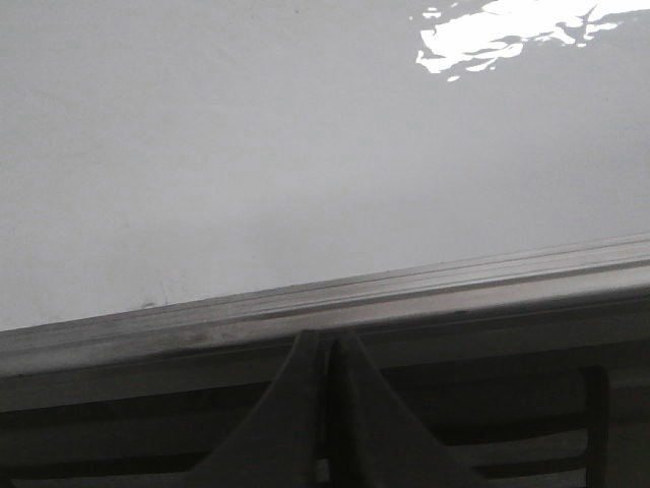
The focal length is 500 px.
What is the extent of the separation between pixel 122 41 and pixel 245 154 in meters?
0.076

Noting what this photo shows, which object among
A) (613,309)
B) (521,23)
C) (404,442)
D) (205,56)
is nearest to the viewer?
(404,442)

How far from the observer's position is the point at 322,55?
19.4 centimetres

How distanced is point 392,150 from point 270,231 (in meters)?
0.055

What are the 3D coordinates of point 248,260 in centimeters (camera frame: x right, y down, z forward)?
(-3.0, 1.4, 19.2)

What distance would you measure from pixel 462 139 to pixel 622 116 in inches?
2.00

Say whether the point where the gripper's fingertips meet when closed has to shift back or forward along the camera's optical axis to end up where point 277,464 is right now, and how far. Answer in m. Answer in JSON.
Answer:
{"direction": "back", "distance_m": 0.052}

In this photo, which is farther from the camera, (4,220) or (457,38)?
(4,220)

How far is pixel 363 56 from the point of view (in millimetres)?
190

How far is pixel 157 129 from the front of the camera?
20.9cm

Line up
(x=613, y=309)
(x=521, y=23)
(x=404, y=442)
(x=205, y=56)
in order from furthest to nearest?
(x=205, y=56) → (x=521, y=23) → (x=613, y=309) → (x=404, y=442)

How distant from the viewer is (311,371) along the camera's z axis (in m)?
0.091

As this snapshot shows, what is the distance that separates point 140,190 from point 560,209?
0.160 m

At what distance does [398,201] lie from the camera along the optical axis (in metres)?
0.181

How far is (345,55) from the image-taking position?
7.55 inches

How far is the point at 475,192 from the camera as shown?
0.174 m

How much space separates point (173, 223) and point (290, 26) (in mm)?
91

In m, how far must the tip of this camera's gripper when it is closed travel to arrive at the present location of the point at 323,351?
0.018

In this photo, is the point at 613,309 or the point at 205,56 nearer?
the point at 613,309

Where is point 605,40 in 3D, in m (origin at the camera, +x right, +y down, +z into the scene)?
(0.094, -0.062, 0.170)

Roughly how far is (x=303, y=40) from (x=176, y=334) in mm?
121

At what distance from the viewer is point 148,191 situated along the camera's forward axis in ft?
0.681

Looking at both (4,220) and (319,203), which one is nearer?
(319,203)

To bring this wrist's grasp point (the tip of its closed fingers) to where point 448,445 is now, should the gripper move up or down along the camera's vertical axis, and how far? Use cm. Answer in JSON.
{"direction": "down", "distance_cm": 4.3}

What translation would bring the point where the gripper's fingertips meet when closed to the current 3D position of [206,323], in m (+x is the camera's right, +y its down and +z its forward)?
(-0.042, 0.002, 0.061)

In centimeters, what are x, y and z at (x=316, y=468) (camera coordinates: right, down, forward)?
(-0.1, 3.3, 6.8)

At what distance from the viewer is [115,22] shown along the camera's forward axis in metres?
0.215
